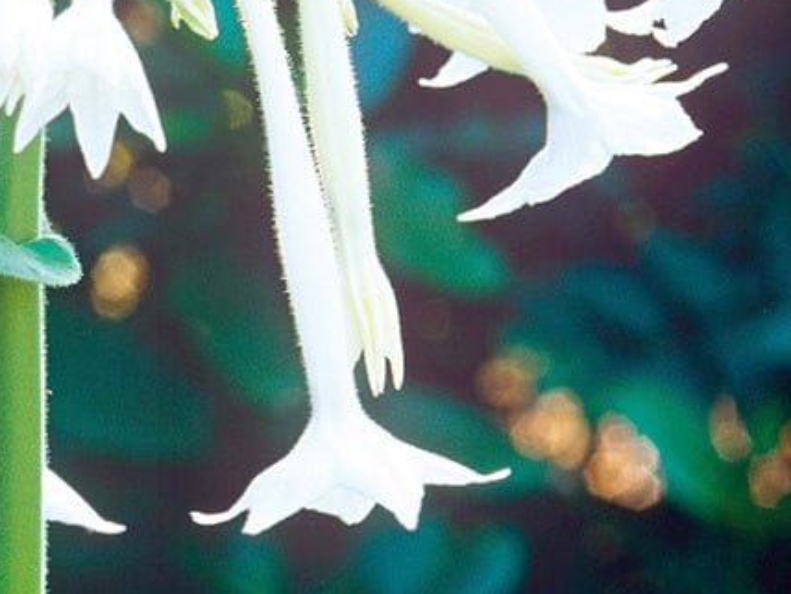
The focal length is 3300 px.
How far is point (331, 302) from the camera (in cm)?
39.5
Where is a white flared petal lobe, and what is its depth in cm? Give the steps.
Location: (346, 476)
Edges: (194, 513), (505, 472)
Span in pixels = √((505 − 194)² + (513 − 472)²) = 314 px
Physical span ≈ 3.7 cm
Distance from the camera = focal length × physical span ÷ span in pixels = 3300 × 3.7 ÷ 314 = 38.9 cm
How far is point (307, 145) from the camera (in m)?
0.399
